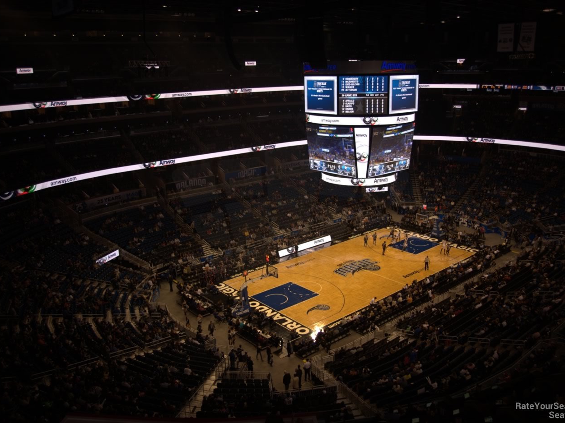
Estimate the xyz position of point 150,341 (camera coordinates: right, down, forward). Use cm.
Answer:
(-538, 530, 1955)

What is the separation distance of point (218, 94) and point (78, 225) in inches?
696

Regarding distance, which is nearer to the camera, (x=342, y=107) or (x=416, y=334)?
(x=416, y=334)

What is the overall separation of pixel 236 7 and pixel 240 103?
19454 mm

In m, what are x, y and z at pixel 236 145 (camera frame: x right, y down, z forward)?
(-3.74, -5.40, 39.23)

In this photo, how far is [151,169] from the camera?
1453 inches

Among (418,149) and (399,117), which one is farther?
(418,149)

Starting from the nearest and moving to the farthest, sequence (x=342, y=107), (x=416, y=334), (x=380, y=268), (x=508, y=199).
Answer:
(x=416, y=334) → (x=342, y=107) → (x=380, y=268) → (x=508, y=199)

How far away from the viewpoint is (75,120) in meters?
33.0

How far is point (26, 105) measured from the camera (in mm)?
27631

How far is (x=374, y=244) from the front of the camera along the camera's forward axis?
3395cm

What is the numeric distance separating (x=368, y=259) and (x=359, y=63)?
12.8 m

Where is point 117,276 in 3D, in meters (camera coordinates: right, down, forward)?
(-8.86, 3.49, 25.77)

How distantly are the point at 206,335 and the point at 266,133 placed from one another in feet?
82.4

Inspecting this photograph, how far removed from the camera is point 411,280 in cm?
2758

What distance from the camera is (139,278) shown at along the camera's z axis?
89.4 ft

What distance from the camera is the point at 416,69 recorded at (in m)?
24.7

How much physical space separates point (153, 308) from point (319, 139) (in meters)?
12.7

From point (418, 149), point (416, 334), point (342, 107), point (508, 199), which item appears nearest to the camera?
point (416, 334)

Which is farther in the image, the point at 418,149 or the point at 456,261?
the point at 418,149

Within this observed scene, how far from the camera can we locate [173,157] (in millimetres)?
34798

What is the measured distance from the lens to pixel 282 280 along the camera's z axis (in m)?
28.6

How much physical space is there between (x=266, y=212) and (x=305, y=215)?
3084 millimetres
